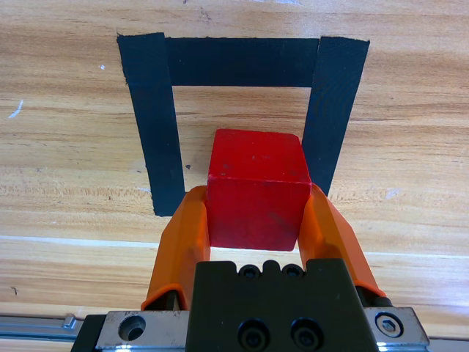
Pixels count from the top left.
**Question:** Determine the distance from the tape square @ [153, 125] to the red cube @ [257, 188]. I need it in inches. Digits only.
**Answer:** 2.5

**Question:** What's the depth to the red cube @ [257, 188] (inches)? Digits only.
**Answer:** 4.5

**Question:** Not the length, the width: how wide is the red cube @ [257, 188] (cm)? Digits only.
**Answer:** 4.1

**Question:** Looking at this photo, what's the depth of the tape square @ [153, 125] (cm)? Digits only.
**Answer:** 14.3

